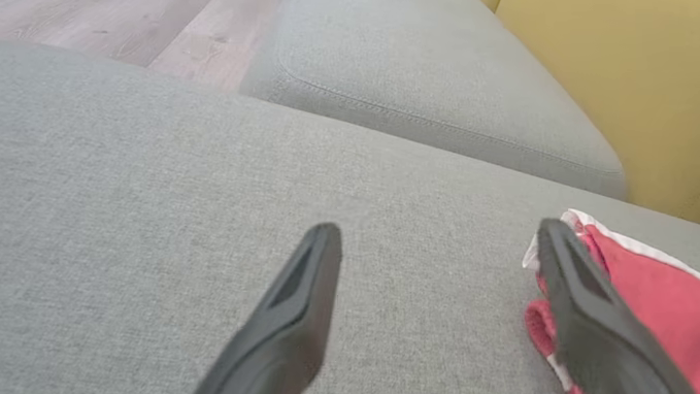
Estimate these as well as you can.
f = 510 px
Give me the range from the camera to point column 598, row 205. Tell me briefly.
Point column 598, row 205 is at a depth of 0.455 meters.
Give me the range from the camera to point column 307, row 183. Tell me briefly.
Point column 307, row 183 is at a depth of 0.347 meters.
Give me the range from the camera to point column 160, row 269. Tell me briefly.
Point column 160, row 269 is at a depth of 0.254 meters.
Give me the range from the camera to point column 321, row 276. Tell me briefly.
Point column 321, row 276 is at a depth of 0.092 meters.
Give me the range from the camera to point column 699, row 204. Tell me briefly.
Point column 699, row 204 is at a depth of 0.656 meters.
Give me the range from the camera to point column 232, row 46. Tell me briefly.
Point column 232, row 46 is at a depth of 1.525 meters.
